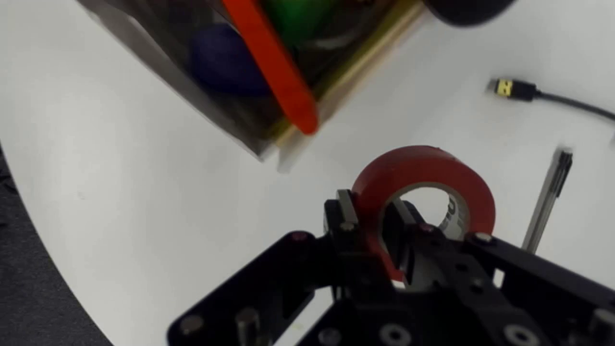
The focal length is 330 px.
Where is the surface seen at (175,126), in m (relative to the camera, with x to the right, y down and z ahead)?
(-0.116, -0.043, 0.302)

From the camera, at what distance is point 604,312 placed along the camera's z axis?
0.09 metres

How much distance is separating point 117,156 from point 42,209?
108 mm

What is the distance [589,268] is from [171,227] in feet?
1.47

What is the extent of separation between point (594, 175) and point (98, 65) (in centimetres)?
46.3

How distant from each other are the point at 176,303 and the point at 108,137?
202mm

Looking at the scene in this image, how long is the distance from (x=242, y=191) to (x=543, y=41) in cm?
29.1

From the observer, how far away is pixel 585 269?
1.159 feet

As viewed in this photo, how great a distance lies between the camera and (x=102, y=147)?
0.31 m

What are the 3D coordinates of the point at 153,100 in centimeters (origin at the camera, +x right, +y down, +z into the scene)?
(-13.3, -6.4, 29.3)

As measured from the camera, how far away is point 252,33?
0.16 m

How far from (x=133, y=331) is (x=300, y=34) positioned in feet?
1.30

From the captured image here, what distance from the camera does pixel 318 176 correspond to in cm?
31.8

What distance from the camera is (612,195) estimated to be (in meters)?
0.32

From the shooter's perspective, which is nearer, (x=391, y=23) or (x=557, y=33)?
(x=391, y=23)

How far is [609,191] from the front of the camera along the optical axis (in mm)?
319

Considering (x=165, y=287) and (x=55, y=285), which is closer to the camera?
(x=165, y=287)

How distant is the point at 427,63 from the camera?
0.911ft

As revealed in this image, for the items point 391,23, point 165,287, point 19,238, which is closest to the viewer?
point 391,23

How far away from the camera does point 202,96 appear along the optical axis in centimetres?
21.2

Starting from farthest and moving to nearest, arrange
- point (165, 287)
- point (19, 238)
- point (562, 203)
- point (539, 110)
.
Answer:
point (19, 238) > point (165, 287) > point (562, 203) > point (539, 110)

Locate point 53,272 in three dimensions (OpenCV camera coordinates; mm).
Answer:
(-979, 391, 1291)

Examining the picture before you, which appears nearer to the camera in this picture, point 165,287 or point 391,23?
point 391,23
